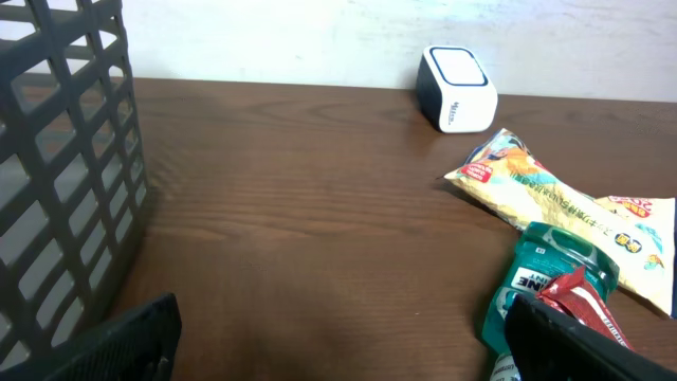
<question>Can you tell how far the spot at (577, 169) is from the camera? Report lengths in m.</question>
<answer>about 0.448 meters</answer>
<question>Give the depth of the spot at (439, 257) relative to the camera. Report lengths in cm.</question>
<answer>about 30.7 centimeters</answer>
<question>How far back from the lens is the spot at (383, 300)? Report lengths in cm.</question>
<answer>about 26.8 centimeters</answer>
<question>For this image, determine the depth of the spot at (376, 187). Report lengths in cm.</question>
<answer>about 37.6 centimeters</answer>
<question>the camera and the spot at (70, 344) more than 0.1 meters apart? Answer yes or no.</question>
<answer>no</answer>
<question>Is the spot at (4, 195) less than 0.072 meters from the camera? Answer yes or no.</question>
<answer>no</answer>
